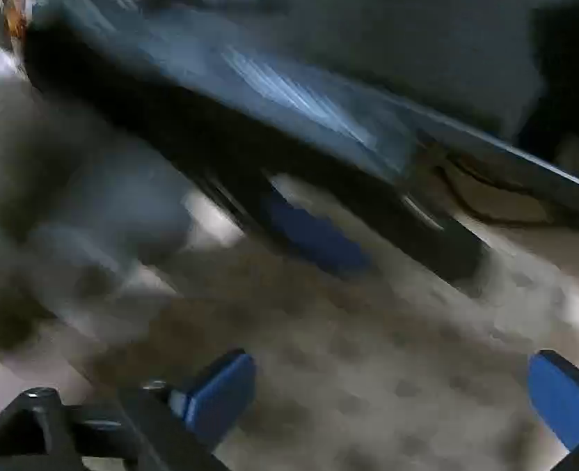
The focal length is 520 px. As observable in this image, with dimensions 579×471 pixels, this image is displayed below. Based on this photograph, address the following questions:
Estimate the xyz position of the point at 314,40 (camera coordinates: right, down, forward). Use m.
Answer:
(0.014, -0.136, 0.347)

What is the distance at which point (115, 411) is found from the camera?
8.6 cm

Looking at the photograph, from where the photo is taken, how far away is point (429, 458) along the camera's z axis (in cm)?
17.6

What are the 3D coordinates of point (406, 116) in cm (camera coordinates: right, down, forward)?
(6.8, -7.2, 30.1)

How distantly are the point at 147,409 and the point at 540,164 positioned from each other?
22.0 centimetres

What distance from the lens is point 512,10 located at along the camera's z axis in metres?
0.23

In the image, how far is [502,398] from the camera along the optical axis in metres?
0.19

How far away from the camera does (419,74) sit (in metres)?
0.28

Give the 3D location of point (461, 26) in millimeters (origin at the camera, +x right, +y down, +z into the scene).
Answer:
(89, -113, 252)

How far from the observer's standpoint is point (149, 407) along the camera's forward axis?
0.287 feet

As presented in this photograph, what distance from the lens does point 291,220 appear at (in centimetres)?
21.7

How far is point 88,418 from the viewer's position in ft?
0.28

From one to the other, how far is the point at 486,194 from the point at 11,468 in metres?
0.39

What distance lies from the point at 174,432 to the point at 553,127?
22.4 cm

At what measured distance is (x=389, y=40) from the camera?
0.30m
